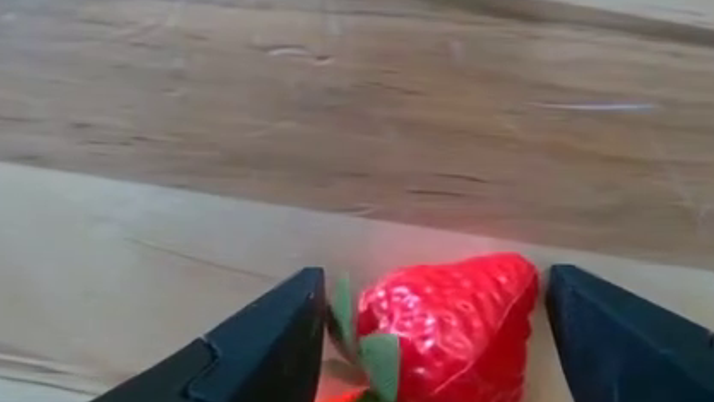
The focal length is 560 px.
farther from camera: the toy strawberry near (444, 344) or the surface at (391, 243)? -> The surface at (391, 243).
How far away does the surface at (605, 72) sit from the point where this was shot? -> 9.0 centimetres.
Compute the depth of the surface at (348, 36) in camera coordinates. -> 9.3 centimetres.
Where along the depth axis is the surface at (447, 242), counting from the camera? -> 10.4 centimetres.
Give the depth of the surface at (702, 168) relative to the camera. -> 9.4 centimetres.
